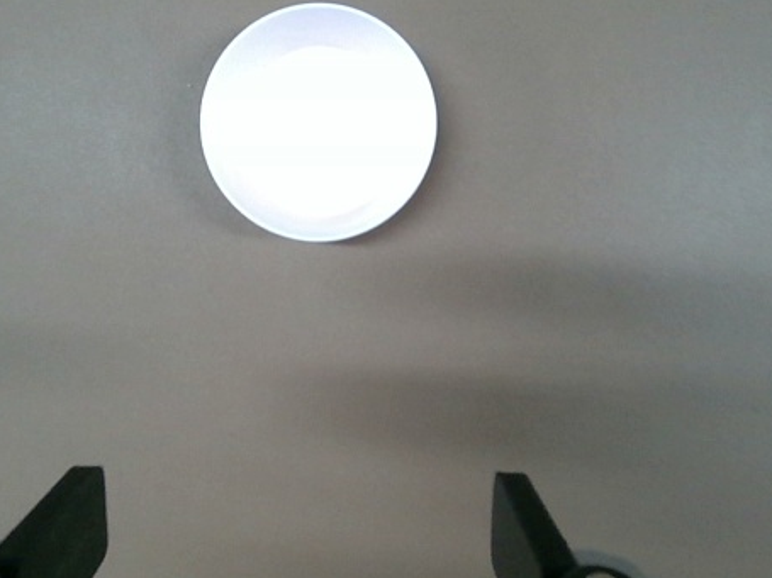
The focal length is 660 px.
<question>Would moving the gripper 0.5 metres in its pointing direction leave it still before the pink bowl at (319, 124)?</question>
<answer>no</answer>
